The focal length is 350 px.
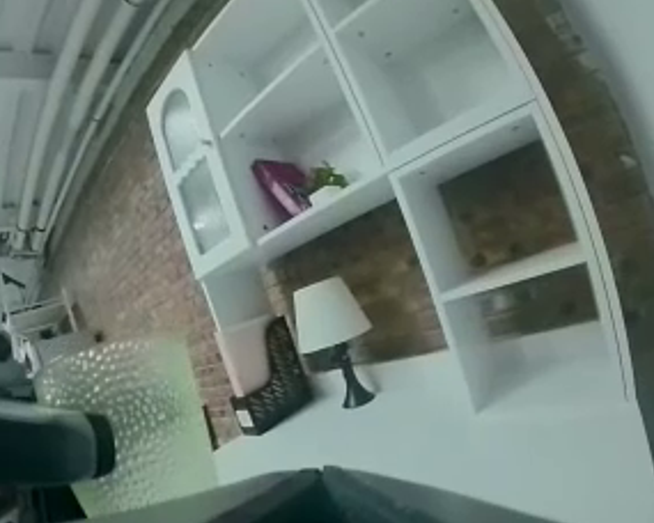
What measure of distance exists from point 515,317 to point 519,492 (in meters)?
0.525

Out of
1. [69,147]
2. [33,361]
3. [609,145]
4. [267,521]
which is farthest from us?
[33,361]

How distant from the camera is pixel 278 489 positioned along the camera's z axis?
0.086 metres

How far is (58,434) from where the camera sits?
0.295 feet

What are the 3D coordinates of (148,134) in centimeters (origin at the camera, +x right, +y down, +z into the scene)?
(-94.9, -69.8, 170.8)

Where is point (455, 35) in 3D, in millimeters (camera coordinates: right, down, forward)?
(301, -542, 736)

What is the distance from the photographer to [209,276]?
3.459 ft

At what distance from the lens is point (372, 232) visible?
1.028m

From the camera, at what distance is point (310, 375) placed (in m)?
1.138

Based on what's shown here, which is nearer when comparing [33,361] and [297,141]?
[297,141]

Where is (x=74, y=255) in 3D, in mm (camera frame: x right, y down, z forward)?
(-2292, -100, 2758)

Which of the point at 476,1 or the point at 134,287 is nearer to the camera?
the point at 476,1

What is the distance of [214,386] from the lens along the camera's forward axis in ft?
5.460

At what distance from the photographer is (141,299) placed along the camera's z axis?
2007 millimetres

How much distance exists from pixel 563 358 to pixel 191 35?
6.048ft

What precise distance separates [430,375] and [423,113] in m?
0.670

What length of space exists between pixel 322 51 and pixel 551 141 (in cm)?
49.7

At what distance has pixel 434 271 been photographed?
62.8cm

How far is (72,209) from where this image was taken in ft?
8.644

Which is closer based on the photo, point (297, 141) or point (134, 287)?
point (297, 141)

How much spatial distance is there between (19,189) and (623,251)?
3985 millimetres

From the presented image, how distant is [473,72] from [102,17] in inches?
71.53

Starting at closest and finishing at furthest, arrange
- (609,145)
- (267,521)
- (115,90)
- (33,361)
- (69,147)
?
(267,521) → (609,145) → (115,90) → (69,147) → (33,361)
